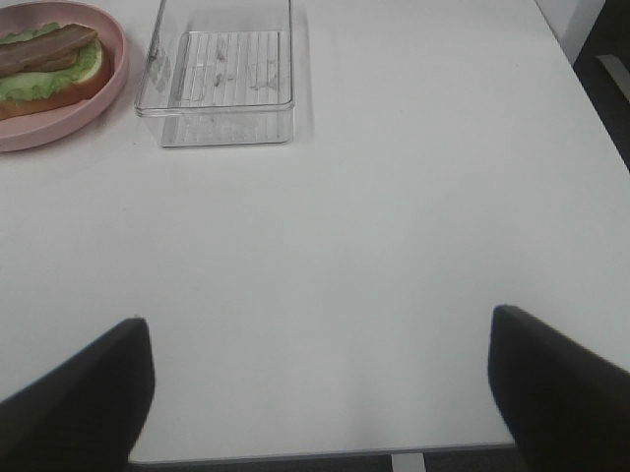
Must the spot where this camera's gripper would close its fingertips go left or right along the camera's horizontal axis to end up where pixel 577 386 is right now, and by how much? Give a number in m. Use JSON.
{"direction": "right", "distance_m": 0.045}

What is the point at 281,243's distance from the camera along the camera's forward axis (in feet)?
1.26

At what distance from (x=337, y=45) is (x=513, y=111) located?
19.2 centimetres

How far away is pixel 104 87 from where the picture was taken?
44.8 centimetres

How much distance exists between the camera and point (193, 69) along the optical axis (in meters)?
0.51

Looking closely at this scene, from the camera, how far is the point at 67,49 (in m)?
0.47

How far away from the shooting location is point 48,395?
8.3cm

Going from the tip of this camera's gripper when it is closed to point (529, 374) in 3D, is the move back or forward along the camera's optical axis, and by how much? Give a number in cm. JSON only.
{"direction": "back", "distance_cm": 1.8}

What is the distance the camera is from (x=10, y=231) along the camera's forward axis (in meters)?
0.40

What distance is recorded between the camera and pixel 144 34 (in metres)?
0.54

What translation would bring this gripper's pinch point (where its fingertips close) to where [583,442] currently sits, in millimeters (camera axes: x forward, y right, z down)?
(-36, 45, 7)

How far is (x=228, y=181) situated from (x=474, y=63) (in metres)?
0.28

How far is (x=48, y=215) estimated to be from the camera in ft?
1.33

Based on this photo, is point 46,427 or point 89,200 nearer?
point 46,427

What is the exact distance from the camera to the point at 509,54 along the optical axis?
506mm

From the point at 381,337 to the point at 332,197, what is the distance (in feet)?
0.41

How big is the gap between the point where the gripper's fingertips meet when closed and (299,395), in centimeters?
21.6

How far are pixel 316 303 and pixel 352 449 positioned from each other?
0.322ft

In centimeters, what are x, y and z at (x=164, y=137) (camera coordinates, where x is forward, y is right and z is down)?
(43.5, -13.2, -7.1)

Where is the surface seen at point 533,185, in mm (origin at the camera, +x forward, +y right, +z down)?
(410, 180, -27)

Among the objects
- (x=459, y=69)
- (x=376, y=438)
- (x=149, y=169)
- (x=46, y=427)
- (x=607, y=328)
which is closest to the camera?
(x=46, y=427)

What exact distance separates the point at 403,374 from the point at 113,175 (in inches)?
11.40

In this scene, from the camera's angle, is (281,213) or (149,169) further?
(149,169)

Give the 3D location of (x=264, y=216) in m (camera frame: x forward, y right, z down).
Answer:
(0.399, -0.041, -0.001)

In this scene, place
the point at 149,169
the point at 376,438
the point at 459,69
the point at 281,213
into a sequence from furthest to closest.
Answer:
1. the point at 459,69
2. the point at 149,169
3. the point at 281,213
4. the point at 376,438

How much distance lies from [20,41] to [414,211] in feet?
1.36

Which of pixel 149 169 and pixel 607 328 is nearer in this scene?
pixel 607 328
